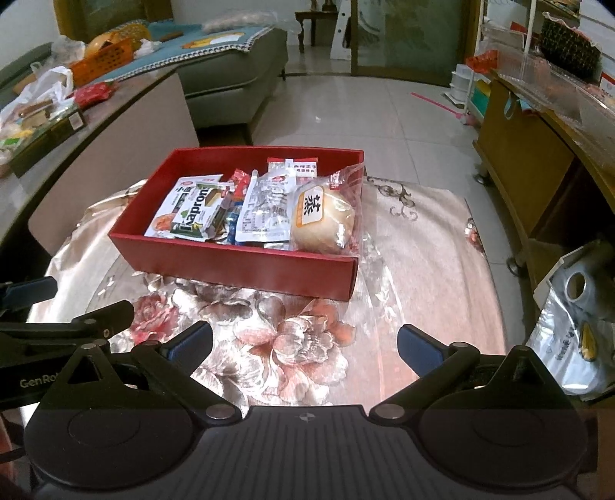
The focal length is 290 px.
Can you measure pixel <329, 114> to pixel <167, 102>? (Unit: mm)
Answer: 739 mm
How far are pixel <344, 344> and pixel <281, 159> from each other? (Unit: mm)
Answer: 224 mm
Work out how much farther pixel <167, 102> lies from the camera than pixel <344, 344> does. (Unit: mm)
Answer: 326 mm
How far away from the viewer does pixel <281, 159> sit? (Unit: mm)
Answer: 334 mm
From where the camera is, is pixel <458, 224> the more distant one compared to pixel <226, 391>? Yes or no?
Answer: yes
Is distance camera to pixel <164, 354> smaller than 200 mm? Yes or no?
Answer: yes
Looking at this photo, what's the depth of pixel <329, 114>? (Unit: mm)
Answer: 1123 mm
